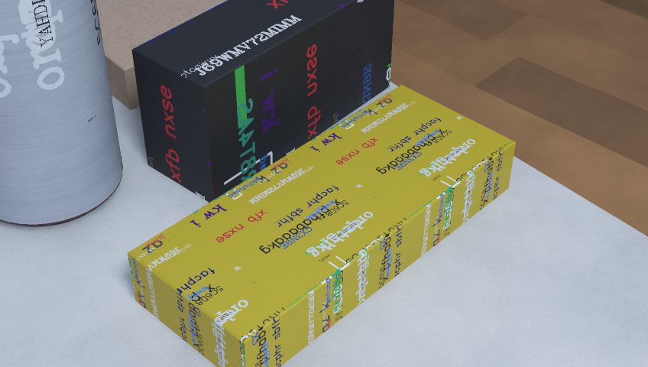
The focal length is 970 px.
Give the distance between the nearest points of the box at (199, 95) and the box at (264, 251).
2.1 centimetres
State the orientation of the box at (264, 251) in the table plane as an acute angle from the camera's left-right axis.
46 deg
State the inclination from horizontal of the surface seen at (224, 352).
90 deg
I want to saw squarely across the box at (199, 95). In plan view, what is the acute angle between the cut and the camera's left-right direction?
41 deg
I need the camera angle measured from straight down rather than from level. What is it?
51 deg
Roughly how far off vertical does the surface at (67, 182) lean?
0 deg
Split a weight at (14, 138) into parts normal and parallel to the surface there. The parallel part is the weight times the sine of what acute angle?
90 deg
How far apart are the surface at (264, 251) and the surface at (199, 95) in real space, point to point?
7.3 centimetres
